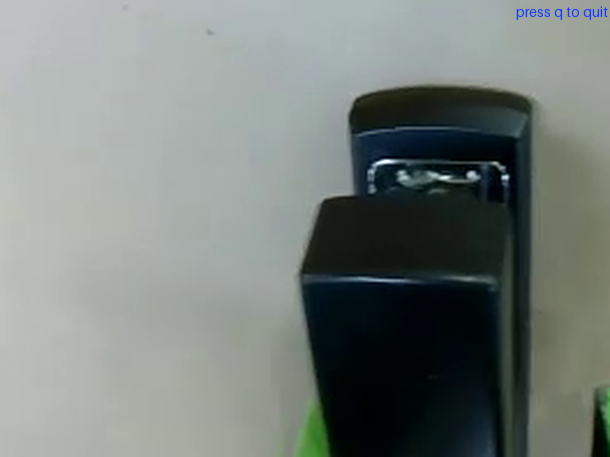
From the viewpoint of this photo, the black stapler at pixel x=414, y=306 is 11 cm away.
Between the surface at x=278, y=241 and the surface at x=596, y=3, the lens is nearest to the surface at x=596, y=3.
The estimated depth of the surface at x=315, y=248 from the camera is 11 cm.
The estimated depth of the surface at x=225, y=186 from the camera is 17 cm.
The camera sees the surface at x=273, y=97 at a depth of 16 cm.
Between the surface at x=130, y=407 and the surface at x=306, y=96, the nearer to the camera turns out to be the surface at x=306, y=96.
